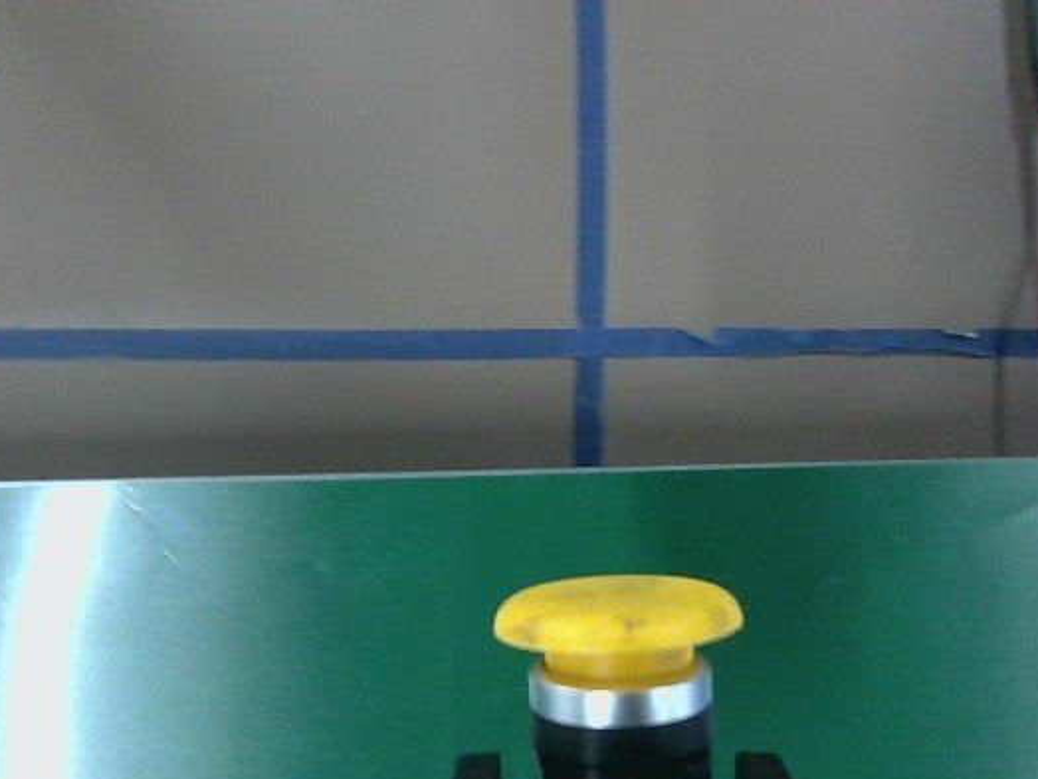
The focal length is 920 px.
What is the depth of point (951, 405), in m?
0.324
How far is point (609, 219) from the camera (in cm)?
31.3
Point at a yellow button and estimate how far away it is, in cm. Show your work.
Location: (609, 633)
Edge pixels: (496, 632), (733, 632)
Size in the image = 733 − 496 = 237 px
Physical size ≈ 4.1 cm
Distance from the camera = focal length × physical size ÷ size in the image = 920 × 4.1 ÷ 237 = 15.9 cm
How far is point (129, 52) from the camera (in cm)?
30.0
